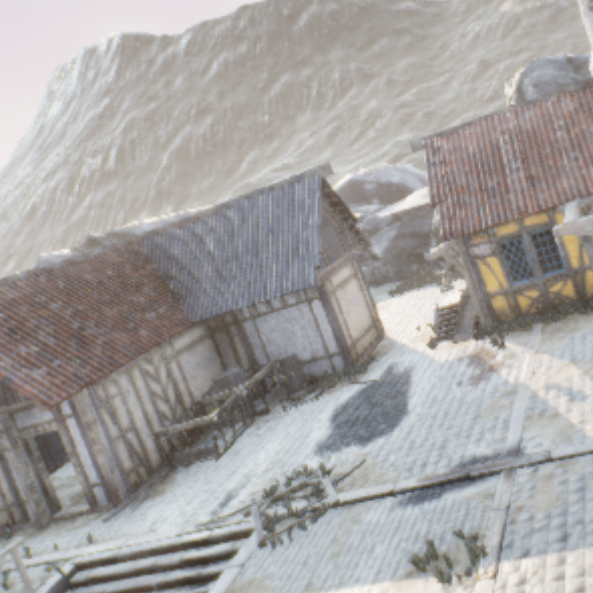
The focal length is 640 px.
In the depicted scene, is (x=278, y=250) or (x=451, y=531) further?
(x=278, y=250)

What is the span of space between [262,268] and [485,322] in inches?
267

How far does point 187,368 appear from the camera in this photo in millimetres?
20193

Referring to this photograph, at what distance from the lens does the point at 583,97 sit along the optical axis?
16518 mm

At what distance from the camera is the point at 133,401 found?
1823 cm

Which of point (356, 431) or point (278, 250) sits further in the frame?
point (278, 250)

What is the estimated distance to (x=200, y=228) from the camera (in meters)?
22.2

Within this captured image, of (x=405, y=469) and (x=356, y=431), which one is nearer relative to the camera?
(x=405, y=469)

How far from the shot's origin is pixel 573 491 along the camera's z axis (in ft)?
31.1

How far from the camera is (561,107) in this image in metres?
16.9

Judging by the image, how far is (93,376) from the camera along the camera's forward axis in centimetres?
1718

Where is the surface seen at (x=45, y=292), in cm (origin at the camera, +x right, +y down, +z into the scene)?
(-665, -32, 1956)

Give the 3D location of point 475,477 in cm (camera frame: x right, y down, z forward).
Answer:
(307, 300, 1115)

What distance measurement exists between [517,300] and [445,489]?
25.3ft

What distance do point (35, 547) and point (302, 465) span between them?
6895 mm

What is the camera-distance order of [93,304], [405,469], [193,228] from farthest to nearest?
[193,228]
[93,304]
[405,469]

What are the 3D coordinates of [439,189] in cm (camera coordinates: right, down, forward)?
(413, -309, 1803)

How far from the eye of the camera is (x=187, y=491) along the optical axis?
16.4m

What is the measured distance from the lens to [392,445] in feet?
45.3

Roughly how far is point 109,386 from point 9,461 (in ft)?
10.0

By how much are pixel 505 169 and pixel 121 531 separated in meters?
12.7

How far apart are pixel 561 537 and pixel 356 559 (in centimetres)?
326

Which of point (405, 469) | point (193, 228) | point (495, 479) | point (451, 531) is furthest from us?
point (193, 228)
